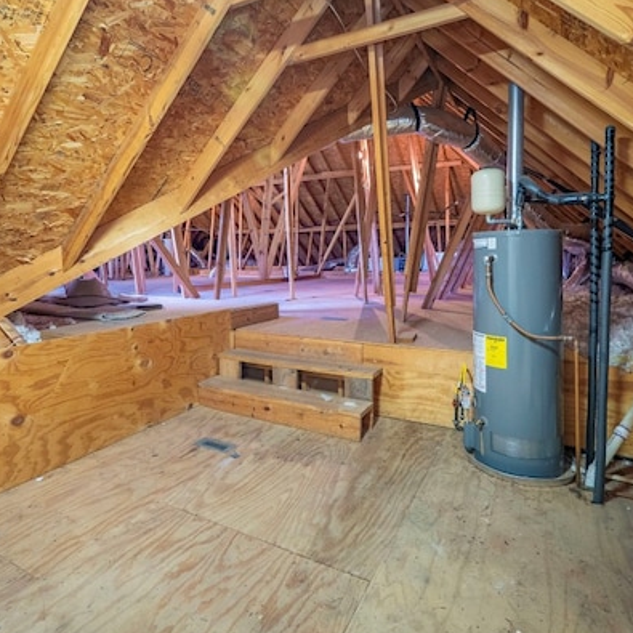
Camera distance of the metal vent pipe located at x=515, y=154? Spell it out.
two hundred ninety-five centimetres

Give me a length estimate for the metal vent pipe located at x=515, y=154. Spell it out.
eighty-nine centimetres

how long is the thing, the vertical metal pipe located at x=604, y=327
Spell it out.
one hundred ninety-four centimetres

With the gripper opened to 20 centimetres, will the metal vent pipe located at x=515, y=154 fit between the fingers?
yep

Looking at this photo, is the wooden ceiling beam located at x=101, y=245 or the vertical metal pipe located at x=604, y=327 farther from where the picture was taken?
the wooden ceiling beam

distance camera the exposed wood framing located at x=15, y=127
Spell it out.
two hundred thirty centimetres

